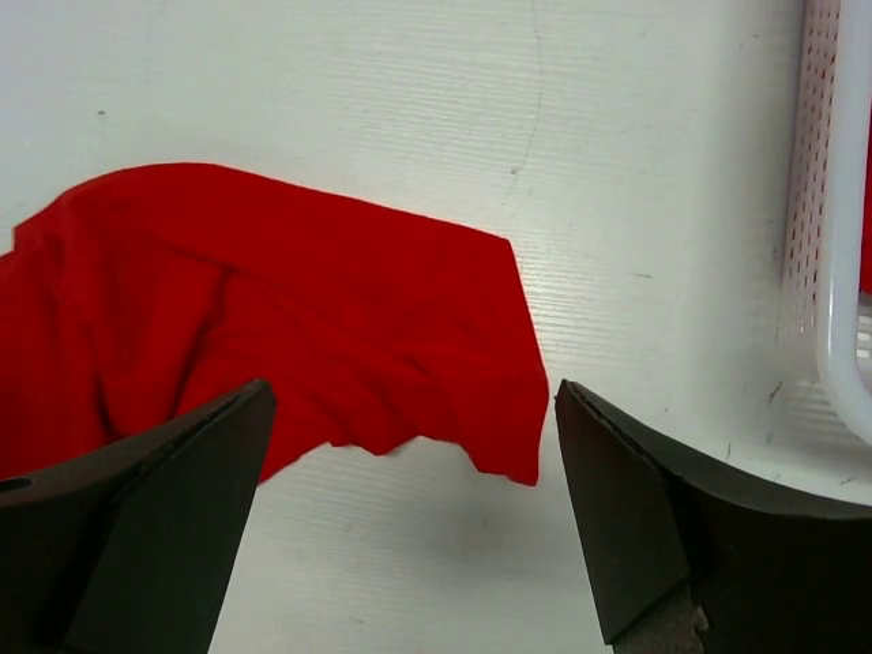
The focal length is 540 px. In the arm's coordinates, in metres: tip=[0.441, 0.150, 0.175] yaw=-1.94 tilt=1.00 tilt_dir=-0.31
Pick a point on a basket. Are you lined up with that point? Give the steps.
Basket: at (824, 320)
Spot straight below the gripper: (447, 394)
Gap right in the picture ≈ 0.150 m
Gap up in the picture ≈ 0.029 m
Picture right, in the arm's axes = (cos(yaw), sin(yaw)) = (cos(-1.94), sin(-1.94)) = (-0.361, -0.933)
Picture up, in the arm's axes = (-sin(yaw), cos(yaw)) = (0.933, -0.361)
Move = gap right × picture right + gap up × picture up = 0.150 × (-0.361, -0.933) + 0.029 × (0.933, -0.361) = (-0.027, -0.150) m
New position = tip + move = (0.441, 0.150) + (-0.027, -0.150) = (0.414, 0.000) m
Distance to move = √((-0.027)² + (-0.150)²) = 0.152 m
Lined up (within 0.02 m)? 0.152 ≥ 0.02, so no
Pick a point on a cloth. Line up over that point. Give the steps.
Cloth: at (168, 285)
Spot straight below the gripper: (447, 394)
Gap right in the picture ≈ -0.168 m
Gap up in the picture ≈ 0.063 m
Picture right, in the arm's axes = (cos(yaw), sin(yaw)) = (cos(-1.94), sin(-1.94)) = (-0.361, -0.933)
Picture up, in the arm's axes = (-sin(yaw), cos(yaw)) = (0.933, -0.361)
Move = gap right × picture right + gap up × picture up = -0.168 × (-0.361, -0.933) + 0.063 × (0.933, -0.361) = (0.119, 0.134) m
New position = tip + move = (0.441, 0.150) + (0.119, 0.134) = (0.560, 0.284) m
Distance to move = √(0.119² + 0.134²) = 0.179 m
Lined up before the move (within 0.02 m)? 0.179 ≥ 0.02, so no
